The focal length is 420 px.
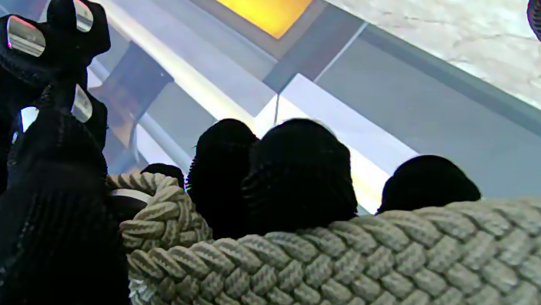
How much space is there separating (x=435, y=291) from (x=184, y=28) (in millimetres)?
558

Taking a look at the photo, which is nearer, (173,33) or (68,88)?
(68,88)

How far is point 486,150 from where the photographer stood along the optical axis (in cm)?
39.4

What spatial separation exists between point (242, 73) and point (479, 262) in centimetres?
46.0

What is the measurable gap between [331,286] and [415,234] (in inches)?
0.71

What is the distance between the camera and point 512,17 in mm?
271

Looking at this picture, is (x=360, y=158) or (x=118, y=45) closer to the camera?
(x=360, y=158)

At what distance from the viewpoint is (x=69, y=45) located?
0.14 metres

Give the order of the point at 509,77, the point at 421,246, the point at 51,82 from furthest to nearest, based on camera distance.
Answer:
the point at 509,77 → the point at 51,82 → the point at 421,246

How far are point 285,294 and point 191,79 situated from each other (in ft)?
1.61

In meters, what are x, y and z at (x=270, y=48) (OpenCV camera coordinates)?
(-0.003, -0.123, 0.513)

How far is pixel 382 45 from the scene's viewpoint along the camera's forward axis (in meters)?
0.46

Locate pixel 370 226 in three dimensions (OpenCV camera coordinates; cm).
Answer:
(1.9, 1.4, 8.4)

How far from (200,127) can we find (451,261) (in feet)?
1.50

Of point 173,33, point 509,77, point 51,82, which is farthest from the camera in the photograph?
point 173,33

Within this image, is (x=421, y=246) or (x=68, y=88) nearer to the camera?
(x=421, y=246)

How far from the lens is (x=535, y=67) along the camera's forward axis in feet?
1.03

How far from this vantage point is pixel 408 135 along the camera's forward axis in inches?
16.60

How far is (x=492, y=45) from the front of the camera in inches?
12.87

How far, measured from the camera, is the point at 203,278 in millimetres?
86

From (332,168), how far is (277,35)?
1.472 ft

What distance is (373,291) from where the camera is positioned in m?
0.08

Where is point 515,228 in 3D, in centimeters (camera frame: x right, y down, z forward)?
(4.1, 1.3, 7.7)
